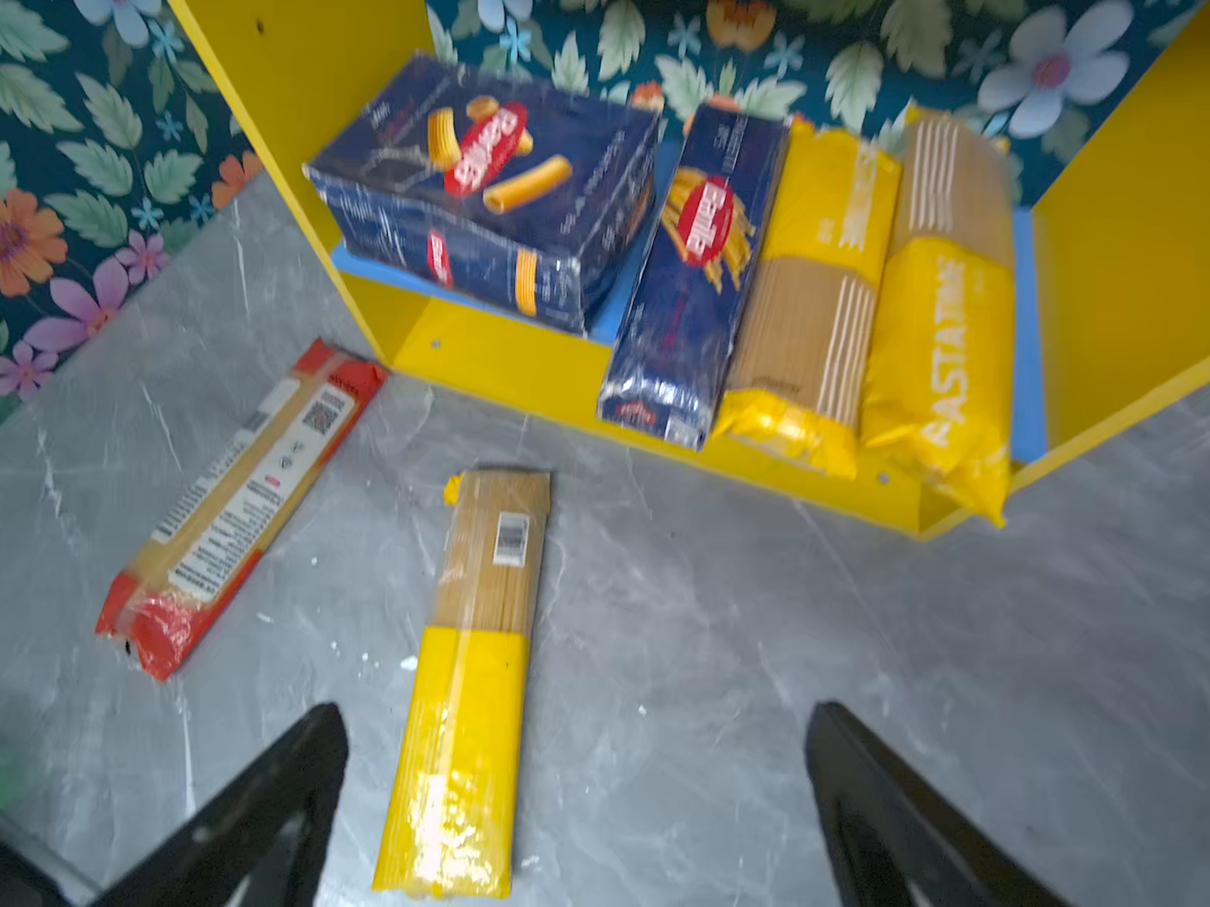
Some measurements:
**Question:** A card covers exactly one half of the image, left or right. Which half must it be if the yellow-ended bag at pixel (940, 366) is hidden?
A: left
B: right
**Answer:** B

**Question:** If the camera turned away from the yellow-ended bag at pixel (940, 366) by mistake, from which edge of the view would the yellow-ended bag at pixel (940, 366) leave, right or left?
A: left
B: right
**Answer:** B

